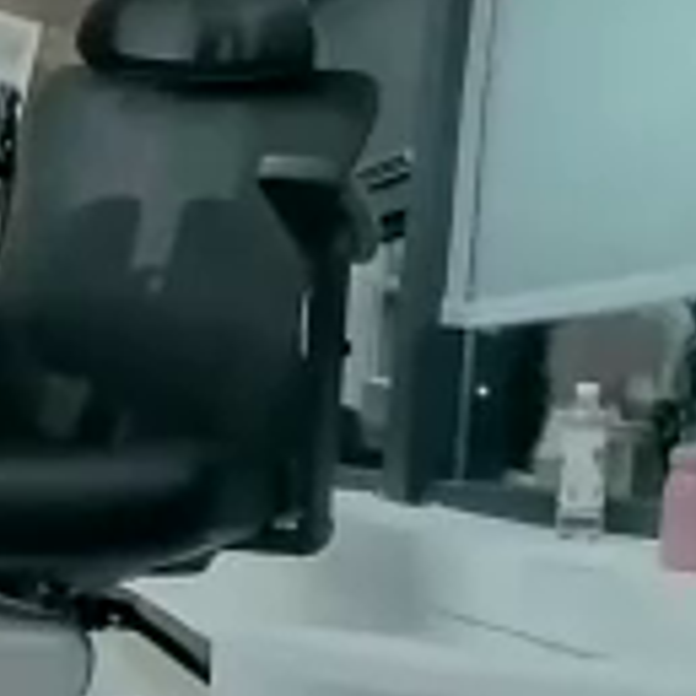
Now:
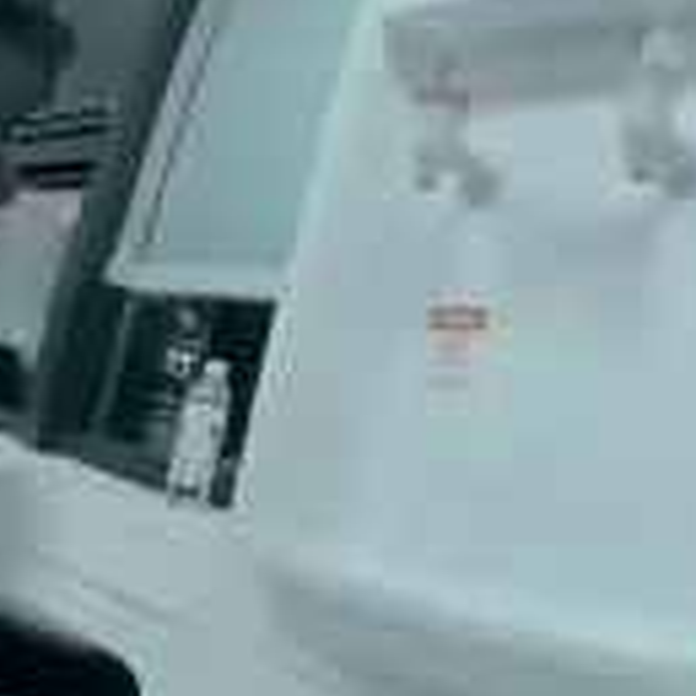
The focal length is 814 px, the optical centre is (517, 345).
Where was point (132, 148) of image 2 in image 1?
[440, 187]
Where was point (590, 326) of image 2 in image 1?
out of view
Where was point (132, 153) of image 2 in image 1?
[442, 193]
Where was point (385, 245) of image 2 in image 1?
out of view
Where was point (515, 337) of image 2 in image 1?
out of view
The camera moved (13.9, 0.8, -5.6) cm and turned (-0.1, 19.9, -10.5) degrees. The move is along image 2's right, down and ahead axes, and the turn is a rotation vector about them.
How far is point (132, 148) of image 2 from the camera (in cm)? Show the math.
Match in image 1: (440, 187)
Lens distortion: too large to triangulate
Depth ≈ 151.2 cm
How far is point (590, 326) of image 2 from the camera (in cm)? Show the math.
Match in image 1: out of view, so can't triangulate
Depth ≈ 35.3 cm
